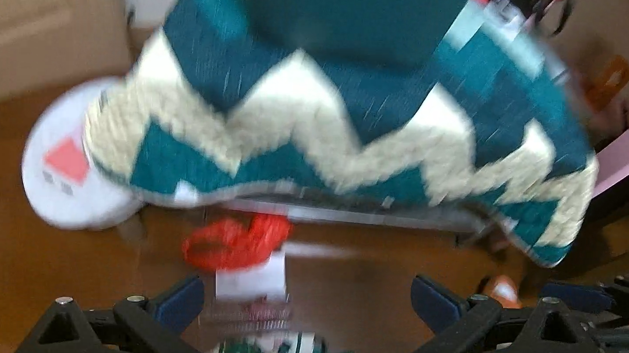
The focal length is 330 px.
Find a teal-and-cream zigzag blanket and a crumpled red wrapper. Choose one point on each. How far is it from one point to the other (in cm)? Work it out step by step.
Teal-and-cream zigzag blanket: pixel (356, 126), depth ≈ 31.0 cm
Crumpled red wrapper: pixel (235, 242), depth ≈ 58.5 cm
Gap across the image ≈ 23.4 cm
Depth gap = 58.5 − 31.0 = 27.5 cm
Distance = √(gap across the image² + depth gap²) = √(23.4² + 27.5²) = 36.1 cm
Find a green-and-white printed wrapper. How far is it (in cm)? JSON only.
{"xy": [277, 350], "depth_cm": 50.9}
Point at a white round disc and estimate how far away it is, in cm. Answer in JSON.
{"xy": [70, 166], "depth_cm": 42.1}
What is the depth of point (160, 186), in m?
0.383
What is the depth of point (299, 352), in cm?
51.6
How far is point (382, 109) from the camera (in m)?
0.299
